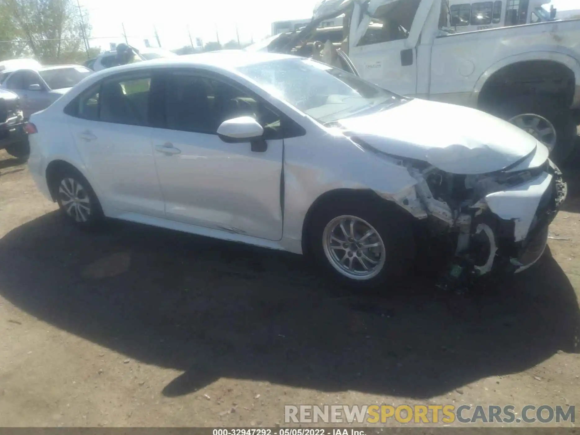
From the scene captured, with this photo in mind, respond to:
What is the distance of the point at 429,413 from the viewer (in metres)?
2.63

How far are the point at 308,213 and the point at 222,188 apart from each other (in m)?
0.78

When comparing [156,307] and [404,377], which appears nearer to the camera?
[404,377]

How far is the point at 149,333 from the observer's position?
11.6ft

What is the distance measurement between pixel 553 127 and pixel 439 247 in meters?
3.62

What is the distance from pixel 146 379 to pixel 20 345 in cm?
111

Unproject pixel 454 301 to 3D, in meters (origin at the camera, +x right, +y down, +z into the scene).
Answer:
(1.15, 0.59, 3.59)

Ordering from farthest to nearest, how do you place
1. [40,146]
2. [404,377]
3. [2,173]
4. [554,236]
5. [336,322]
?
[2,173], [40,146], [554,236], [336,322], [404,377]

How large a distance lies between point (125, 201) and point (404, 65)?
421cm

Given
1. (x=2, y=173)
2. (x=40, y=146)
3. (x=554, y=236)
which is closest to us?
(x=554, y=236)

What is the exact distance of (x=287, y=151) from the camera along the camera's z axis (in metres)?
3.70

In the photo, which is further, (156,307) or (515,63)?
(515,63)

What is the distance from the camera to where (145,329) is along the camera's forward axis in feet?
11.8

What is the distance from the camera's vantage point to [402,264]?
11.2 feet

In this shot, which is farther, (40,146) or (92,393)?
(40,146)

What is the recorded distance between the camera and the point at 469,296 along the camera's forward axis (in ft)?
11.9

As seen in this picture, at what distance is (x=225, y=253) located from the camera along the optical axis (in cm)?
466

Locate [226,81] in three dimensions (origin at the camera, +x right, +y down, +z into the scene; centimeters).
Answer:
(-50, -107, 405)

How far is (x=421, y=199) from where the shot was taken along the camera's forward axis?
327cm

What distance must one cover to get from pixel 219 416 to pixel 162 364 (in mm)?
649

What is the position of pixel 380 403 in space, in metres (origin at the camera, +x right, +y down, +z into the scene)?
(0.48, 0.98, 2.72)

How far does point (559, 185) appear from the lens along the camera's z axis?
3.72 meters

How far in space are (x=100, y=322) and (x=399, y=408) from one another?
2235 mm
